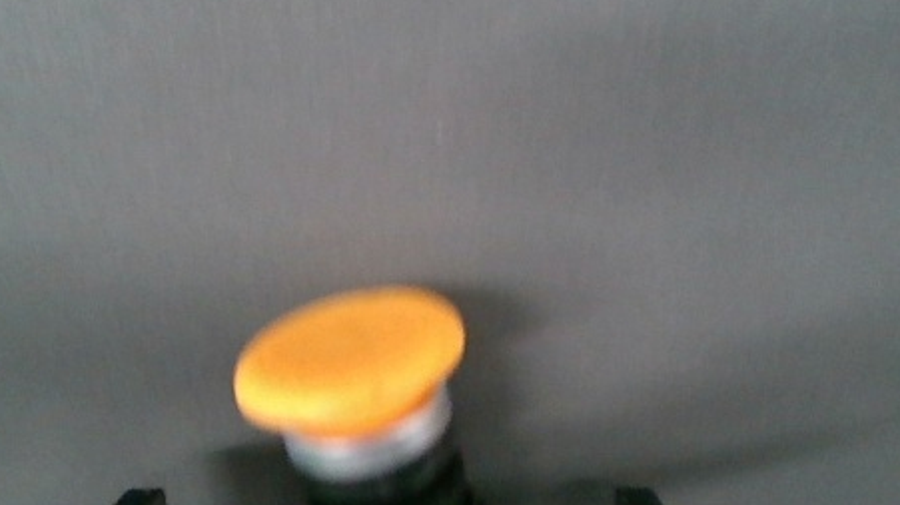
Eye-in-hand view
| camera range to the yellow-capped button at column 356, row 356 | 13.2 centimeters. |
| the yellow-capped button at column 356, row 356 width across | 4.0 centimeters. |
